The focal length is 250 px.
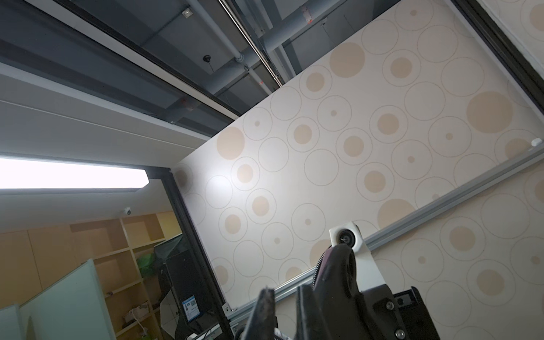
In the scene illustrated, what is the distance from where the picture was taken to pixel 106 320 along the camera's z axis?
7.323 ft

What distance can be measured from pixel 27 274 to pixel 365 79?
11.687ft

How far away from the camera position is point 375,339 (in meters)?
0.18

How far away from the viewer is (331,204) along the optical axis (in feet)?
2.38

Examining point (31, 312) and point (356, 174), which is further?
point (31, 312)

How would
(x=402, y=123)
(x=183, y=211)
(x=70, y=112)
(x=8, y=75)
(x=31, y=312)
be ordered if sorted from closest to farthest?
1. (x=402, y=123)
2. (x=183, y=211)
3. (x=8, y=75)
4. (x=70, y=112)
5. (x=31, y=312)

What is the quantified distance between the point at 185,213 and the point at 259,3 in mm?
2373

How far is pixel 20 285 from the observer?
8.467ft

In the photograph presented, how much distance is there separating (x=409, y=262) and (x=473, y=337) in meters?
0.21

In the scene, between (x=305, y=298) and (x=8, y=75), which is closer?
(x=305, y=298)

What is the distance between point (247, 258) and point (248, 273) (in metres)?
0.04

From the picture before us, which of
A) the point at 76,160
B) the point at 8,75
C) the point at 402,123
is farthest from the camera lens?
the point at 8,75

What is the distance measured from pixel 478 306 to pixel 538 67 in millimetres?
573

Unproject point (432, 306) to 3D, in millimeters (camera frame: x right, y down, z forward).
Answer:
(416, 330, 628)

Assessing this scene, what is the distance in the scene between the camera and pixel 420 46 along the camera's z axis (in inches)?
26.49

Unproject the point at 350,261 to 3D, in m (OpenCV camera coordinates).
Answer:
(0.060, 0.064, 0.186)

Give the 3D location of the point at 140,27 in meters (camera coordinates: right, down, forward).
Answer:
(-1.307, -1.336, 2.505)

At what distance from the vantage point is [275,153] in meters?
0.79

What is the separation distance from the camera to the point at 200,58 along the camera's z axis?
10.544 ft

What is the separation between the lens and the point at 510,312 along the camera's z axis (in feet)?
1.89

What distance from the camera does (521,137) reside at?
0.59 metres

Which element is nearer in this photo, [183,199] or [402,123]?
[402,123]

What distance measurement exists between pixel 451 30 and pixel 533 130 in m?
0.33
